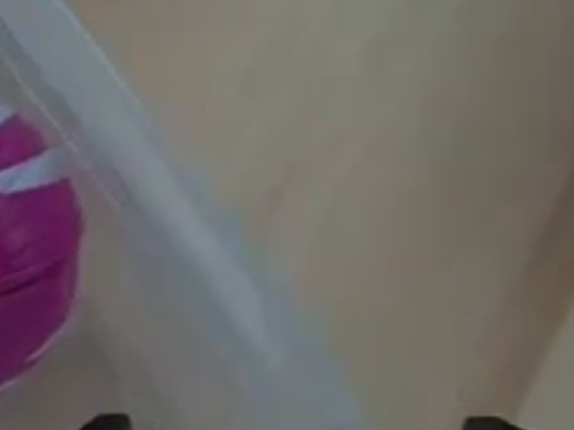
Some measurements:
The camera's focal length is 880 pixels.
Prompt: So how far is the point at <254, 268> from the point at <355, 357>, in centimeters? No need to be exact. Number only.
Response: 3

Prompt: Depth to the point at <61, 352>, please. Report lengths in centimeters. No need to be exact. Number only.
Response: 16

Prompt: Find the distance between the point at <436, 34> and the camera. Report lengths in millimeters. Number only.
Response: 196

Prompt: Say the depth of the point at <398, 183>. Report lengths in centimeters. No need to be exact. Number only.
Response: 19

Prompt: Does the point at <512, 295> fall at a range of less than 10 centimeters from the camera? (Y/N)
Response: N

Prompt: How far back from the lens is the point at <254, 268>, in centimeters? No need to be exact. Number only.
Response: 18

